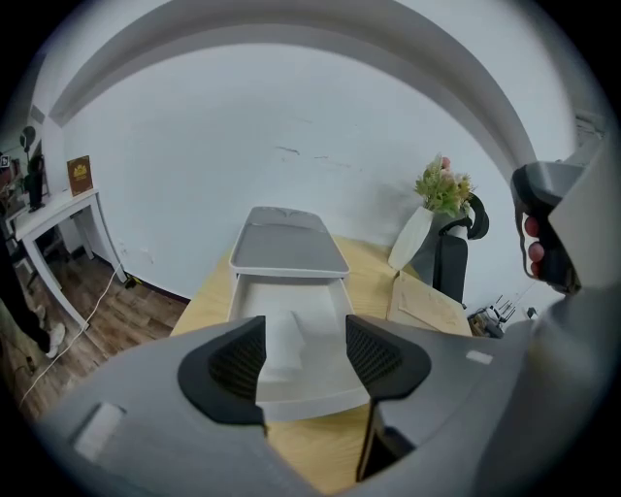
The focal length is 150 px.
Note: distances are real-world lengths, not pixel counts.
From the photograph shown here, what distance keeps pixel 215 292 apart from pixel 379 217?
0.567 m

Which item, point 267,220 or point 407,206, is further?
point 407,206

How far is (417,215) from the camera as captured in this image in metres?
0.381

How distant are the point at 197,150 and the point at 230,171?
6.20 inches

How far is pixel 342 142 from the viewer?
399 millimetres

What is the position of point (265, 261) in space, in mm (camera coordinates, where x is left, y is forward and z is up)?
(75, 230, -24)

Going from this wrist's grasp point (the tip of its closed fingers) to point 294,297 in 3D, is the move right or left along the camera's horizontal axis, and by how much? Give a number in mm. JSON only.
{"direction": "left", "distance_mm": 41}

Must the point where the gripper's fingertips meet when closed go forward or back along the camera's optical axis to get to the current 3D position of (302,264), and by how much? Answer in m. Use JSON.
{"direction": "forward", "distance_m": 0.134}

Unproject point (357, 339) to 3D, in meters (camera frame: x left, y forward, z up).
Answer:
(-0.028, 0.078, -0.056)

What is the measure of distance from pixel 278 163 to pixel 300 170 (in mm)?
73

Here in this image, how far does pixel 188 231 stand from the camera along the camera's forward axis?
0.550 meters

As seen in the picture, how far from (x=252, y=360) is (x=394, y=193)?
0.594 metres

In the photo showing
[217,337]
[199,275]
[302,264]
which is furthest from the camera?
[199,275]

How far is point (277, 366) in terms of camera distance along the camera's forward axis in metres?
0.175

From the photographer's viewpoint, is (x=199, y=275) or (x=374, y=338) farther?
(x=199, y=275)

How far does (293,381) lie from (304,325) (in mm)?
88

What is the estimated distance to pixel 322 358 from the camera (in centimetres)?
19.4

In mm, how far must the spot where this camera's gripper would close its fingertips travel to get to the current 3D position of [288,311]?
158

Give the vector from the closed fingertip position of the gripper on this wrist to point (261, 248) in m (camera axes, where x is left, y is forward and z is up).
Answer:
(0.099, 0.147, 0.052)

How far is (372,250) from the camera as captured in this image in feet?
1.731

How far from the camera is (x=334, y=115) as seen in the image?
0.355m

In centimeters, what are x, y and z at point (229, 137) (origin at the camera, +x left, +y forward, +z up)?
(26.9, 37.7, 36.0)

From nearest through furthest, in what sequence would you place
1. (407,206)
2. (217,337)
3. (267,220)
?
1. (217,337)
2. (267,220)
3. (407,206)

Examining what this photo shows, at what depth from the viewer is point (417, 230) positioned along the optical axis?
38.4 centimetres

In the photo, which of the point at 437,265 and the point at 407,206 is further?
the point at 407,206

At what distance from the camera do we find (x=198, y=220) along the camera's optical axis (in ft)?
1.725

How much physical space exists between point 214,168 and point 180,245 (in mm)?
441
